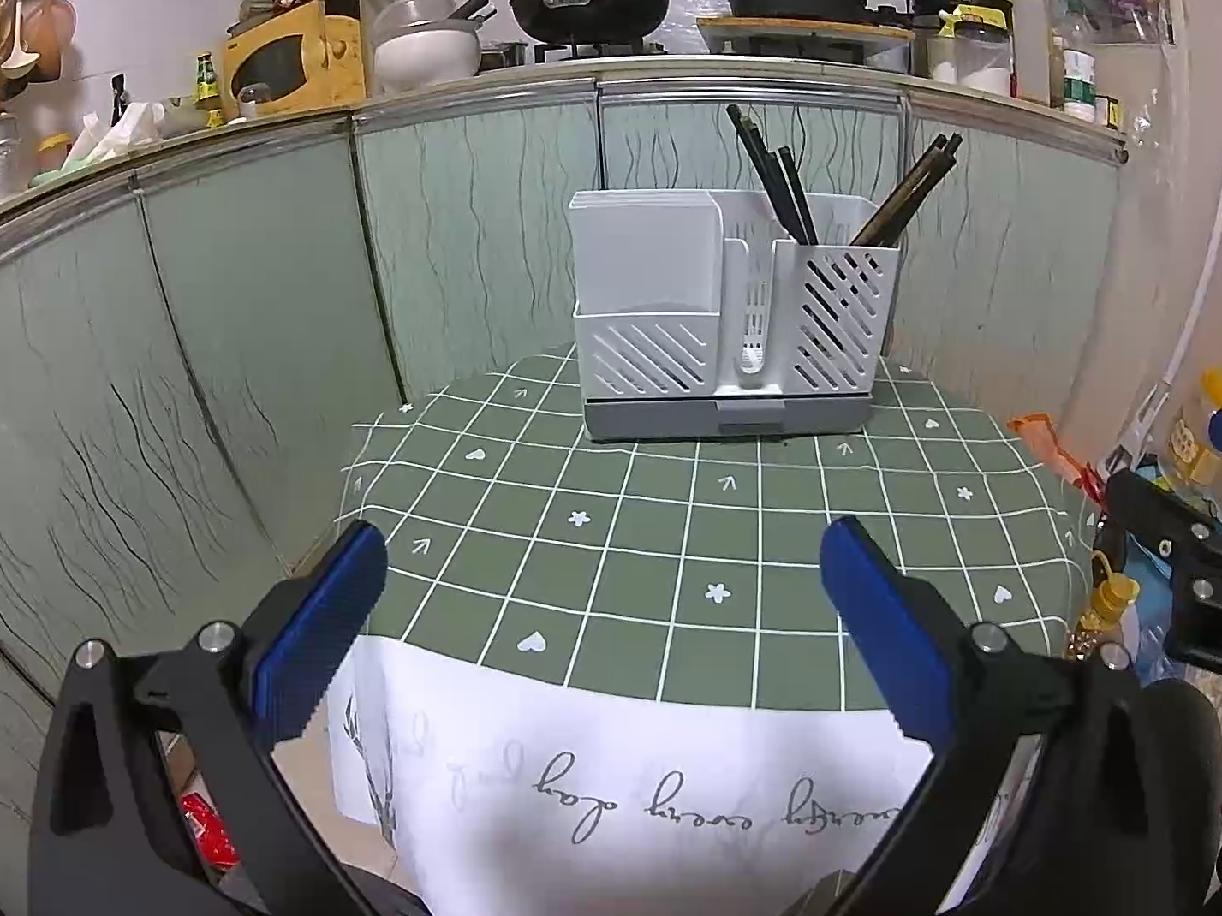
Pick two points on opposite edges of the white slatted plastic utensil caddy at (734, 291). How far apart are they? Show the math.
True span ≈ 19.6 cm
Edges: (733, 191), (737, 435)
Span in pixels = √((737 - 733)² + (435 - 191)²) = 244 px
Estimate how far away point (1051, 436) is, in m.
0.639
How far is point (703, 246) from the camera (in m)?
0.354
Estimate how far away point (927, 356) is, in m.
0.741
